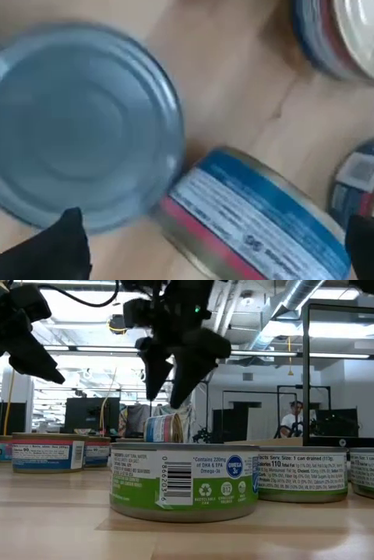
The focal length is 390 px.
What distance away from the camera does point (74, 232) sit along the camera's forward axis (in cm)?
9.1

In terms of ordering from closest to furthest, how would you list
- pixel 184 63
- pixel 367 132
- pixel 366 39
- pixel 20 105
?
pixel 20 105, pixel 366 39, pixel 184 63, pixel 367 132

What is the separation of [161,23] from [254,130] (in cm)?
7.0

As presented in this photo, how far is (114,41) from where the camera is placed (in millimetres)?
148

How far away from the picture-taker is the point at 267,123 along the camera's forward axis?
0.20 m

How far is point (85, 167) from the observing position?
15.2cm

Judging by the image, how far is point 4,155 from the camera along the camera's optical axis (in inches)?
5.66

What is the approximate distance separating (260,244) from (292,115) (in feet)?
0.31

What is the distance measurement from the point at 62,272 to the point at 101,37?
0.303ft

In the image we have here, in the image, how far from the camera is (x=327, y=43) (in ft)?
0.57

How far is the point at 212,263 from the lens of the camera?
13.5cm

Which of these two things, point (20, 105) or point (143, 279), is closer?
point (20, 105)

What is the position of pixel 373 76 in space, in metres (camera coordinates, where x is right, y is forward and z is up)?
(0.080, 0.168, 0.027)

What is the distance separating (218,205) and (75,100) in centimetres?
6.6

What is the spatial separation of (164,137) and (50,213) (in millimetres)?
53

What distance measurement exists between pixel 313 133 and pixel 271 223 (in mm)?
92

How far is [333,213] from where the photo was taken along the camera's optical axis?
21.3 centimetres

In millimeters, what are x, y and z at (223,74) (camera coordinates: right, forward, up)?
(18, 194, 32)

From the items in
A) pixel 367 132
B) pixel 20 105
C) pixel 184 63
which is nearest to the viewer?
pixel 20 105

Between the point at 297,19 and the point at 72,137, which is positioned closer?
the point at 72,137

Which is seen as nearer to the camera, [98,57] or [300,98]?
[98,57]

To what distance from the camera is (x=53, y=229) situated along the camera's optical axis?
9.2 centimetres

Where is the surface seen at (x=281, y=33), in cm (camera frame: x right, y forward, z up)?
(4.7, 19.8, 5.3)
